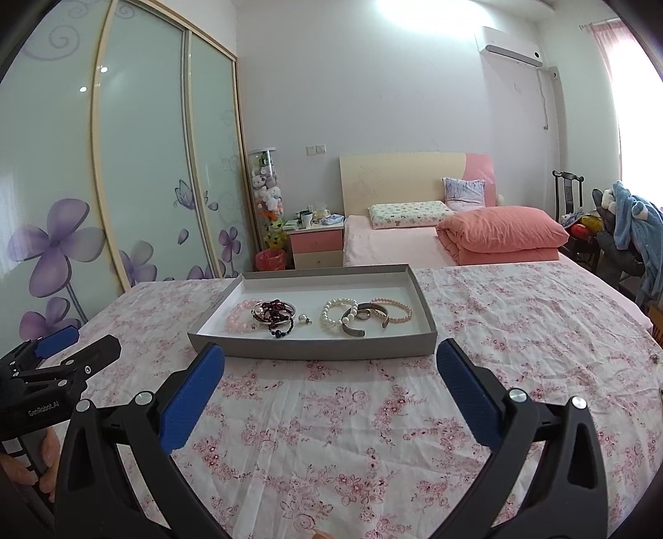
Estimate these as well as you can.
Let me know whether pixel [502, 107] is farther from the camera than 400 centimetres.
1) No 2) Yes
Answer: 1)
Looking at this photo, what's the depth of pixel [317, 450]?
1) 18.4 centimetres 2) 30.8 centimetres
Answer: 1)
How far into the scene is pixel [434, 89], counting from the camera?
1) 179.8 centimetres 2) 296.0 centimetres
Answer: 1)
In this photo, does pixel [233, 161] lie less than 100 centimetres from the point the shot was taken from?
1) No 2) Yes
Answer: 1)
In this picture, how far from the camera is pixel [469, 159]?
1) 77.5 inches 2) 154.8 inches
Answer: 1)
